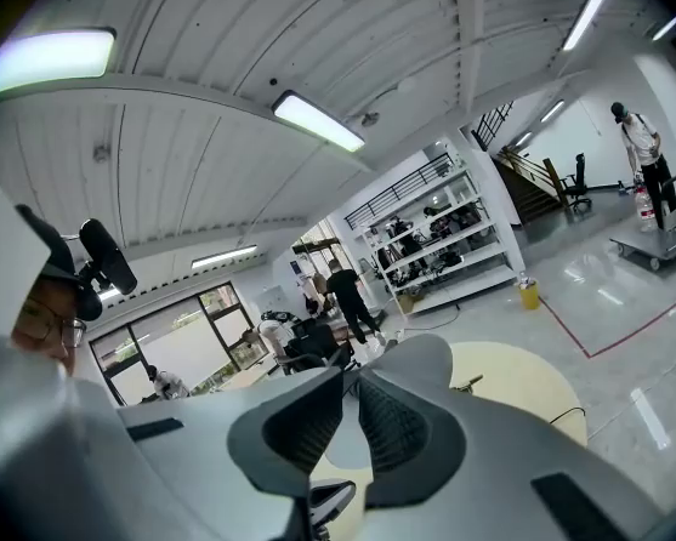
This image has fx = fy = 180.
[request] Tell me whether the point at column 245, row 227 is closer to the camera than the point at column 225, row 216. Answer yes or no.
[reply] No
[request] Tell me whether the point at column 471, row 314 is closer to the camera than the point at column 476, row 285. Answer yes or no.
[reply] Yes
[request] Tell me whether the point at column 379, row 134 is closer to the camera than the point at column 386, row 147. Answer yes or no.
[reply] Yes
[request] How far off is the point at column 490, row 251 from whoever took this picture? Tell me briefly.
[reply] The camera is 7.3 feet from the point at column 490, row 251.
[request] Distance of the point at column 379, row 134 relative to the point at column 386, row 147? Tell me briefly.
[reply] My estimate is 1.6 feet.
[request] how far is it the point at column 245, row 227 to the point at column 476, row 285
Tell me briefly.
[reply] Close to 12.5 feet.
